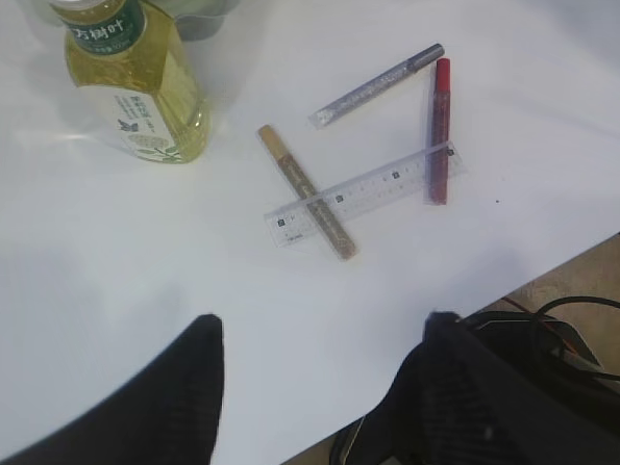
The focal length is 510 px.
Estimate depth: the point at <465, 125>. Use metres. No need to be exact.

0.43 metres.

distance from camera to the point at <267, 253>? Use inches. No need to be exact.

16 inches.

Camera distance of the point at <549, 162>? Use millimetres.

427 millimetres.

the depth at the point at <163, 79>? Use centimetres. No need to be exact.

31 centimetres.

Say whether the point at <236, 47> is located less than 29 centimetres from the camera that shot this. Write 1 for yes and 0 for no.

0

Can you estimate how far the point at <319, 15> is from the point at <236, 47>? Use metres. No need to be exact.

0.08 metres.

